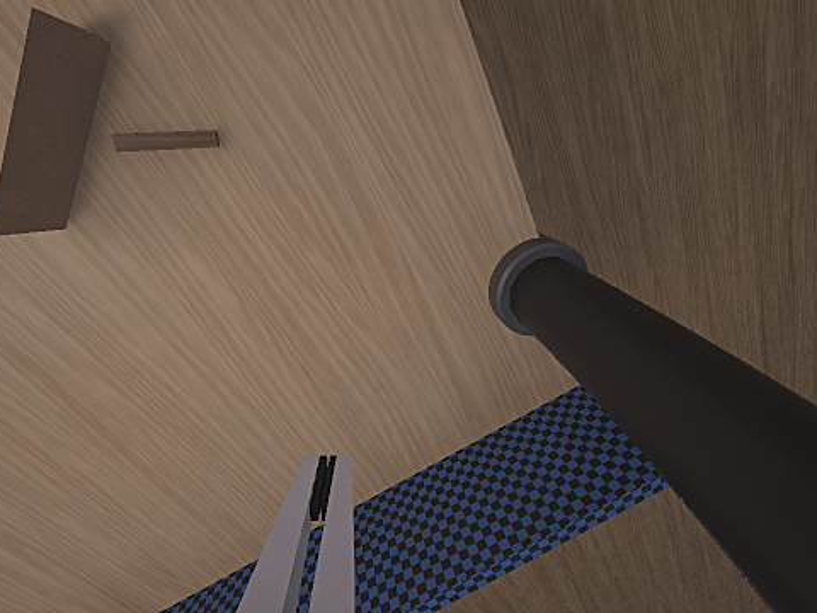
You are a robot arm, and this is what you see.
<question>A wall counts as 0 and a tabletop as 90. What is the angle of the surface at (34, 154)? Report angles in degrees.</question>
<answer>20 degrees</answer>
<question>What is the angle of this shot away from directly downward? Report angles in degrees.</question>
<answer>27 degrees</answer>
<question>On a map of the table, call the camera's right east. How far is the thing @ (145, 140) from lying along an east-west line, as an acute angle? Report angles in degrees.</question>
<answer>1 degree</answer>
